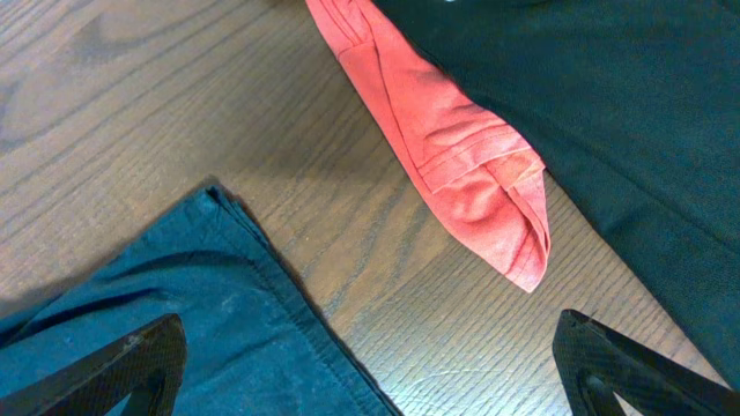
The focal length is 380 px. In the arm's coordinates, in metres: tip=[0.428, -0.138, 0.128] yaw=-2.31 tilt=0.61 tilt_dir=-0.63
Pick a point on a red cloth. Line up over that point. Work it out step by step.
Red cloth: pixel (474, 166)
Spot straight below the gripper: (384, 302)
Offset right in the image ~ 0.052 m
Offset up in the image ~ 0.077 m
Image right, in the arm's axes = (cos(yaw), sin(yaw)) = (cos(-2.31), sin(-2.31)) = (-0.674, -0.739)
Image up, in the arm's axes = (-sin(yaw), cos(yaw)) = (0.739, -0.674)
Move = offset right * image right + offset up * image up = 0.052 * (-0.674, -0.739) + 0.077 * (0.739, -0.674) = (0.022, -0.090) m
New position = tip + move = (0.428, -0.138) + (0.022, -0.090) = (0.450, -0.228) m
Length of the move = sqrt(0.022**2 + (-0.090)**2) = 0.093 m
Lined up to begin with (within 0.02 m)? 0.093 >= 0.02, so no
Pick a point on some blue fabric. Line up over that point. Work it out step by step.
Blue fabric: pixel (271, 365)
Spot straight below the gripper: (384, 302)
Offset right in the image ~ -0.068 m
Offset up in the image ~ -0.039 m
Image right, in the arm's axes = (cos(yaw), sin(yaw)) = (cos(-2.31), sin(-2.31)) = (-0.674, -0.739)
Image up, in the arm's axes = (-sin(yaw), cos(yaw)) = (0.739, -0.674)
Move = offset right * image right + offset up * image up = -0.068 * (-0.674, -0.739) + (-0.039) * (0.739, -0.674) = (0.017, 0.077) m
New position = tip + move = (0.428, -0.138) + (0.017, 0.077) = (0.445, -0.061) m
Length of the move = sqrt(0.017**2 + 0.077**2) = 0.079 m
Lined up to begin with (within 0.02 m)? 0.079 >= 0.02, so no
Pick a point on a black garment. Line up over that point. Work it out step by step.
Black garment: pixel (607, 74)
Spot straight below the gripper: (384, 302)
Offset right in the image ~ 0.136 m
Offset up in the image ~ 0.137 m
Image right, in the arm's axes = (cos(yaw), sin(yaw)) = (cos(-2.31), sin(-2.31)) = (-0.674, -0.739)
Image up, in the arm's axes = (-sin(yaw), cos(yaw)) = (0.739, -0.674)
Move = offset right * image right + offset up * image up = 0.136 * (-0.674, -0.739) + 0.137 * (0.739, -0.674) = (0.010, -0.193) m
New position = tip + move = (0.428, -0.138) + (0.010, -0.193) = (0.438, -0.331) m
Length of the move = sqrt(0.010**2 + (-0.193)**2) = 0.193 m
Lined up to begin with (within 0.02 m)? 0.193 >= 0.02, so no
